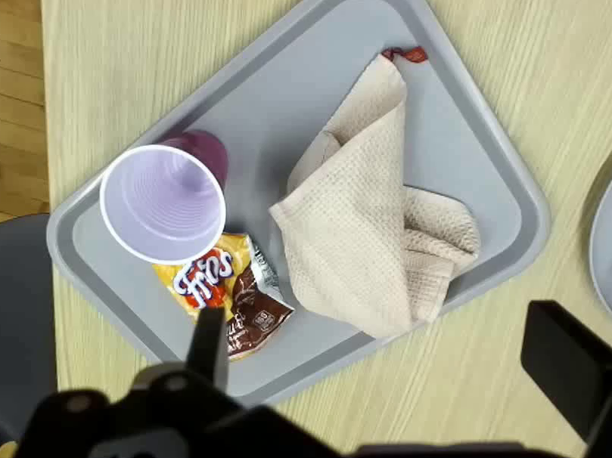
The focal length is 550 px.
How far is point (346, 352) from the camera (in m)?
0.570
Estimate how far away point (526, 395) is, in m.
0.588
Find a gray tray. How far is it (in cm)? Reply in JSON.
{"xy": [265, 104], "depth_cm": 47.7}
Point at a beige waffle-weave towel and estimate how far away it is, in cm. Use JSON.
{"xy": [379, 236], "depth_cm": 43.8}
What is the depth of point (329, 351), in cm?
58.3
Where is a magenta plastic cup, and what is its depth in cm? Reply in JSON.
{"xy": [164, 180], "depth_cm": 50.1}
